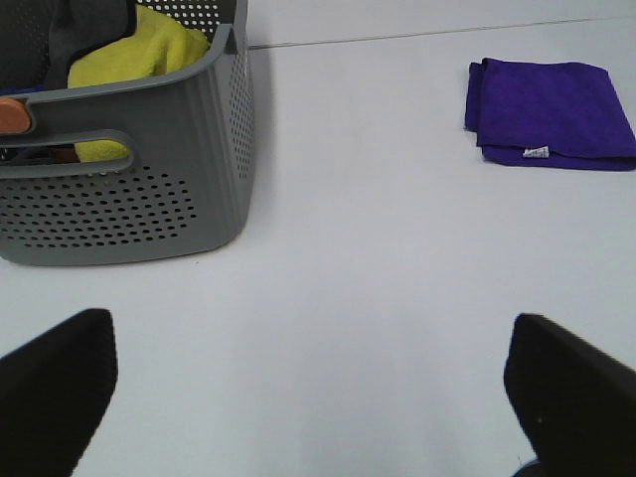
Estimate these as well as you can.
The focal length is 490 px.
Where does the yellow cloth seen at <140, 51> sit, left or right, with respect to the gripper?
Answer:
The yellow cloth seen at <140, 51>? left.
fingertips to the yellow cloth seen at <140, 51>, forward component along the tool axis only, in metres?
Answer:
That'd be 0.394 metres.
